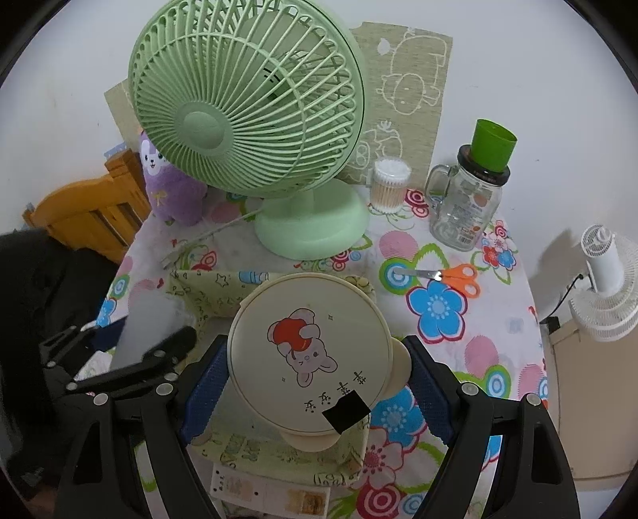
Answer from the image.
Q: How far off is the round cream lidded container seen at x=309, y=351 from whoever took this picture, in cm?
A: Around 10.0 cm.
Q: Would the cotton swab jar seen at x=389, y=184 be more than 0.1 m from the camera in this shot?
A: yes
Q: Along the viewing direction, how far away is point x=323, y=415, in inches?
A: Close to 3.7 in.
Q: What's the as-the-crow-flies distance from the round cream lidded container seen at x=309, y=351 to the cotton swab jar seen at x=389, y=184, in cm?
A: The distance is about 29.4 cm.
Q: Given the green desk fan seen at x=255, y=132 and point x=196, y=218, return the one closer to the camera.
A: Should be the green desk fan seen at x=255, y=132.
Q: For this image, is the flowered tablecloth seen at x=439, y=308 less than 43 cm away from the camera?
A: yes
